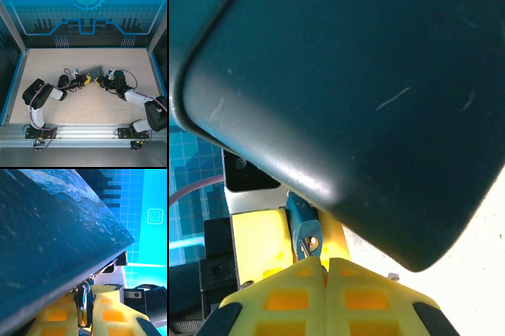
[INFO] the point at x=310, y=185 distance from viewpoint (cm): 6.4
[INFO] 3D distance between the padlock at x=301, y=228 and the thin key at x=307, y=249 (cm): 1.0
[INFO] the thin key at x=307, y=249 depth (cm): 11.6
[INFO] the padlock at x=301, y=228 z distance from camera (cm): 11.5
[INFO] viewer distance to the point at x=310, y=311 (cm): 6.0
